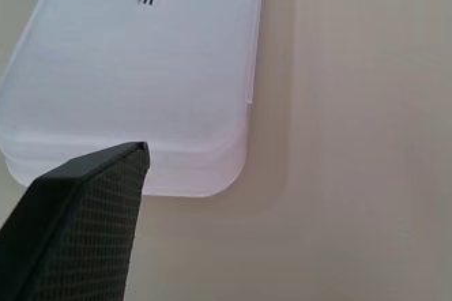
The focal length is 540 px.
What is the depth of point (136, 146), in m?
0.101
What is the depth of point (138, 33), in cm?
17.6
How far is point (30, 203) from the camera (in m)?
0.069
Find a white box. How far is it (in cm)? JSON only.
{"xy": [138, 46], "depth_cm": 17.2}
